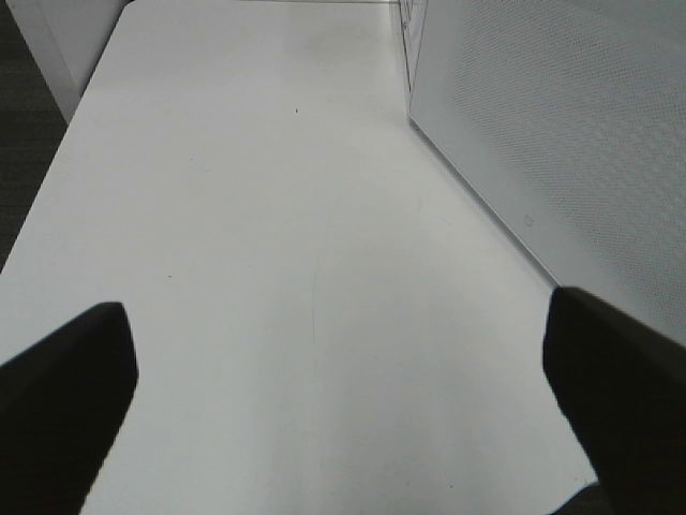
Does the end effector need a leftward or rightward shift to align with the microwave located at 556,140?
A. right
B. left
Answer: A
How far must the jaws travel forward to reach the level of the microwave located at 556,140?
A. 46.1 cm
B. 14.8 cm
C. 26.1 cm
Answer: C
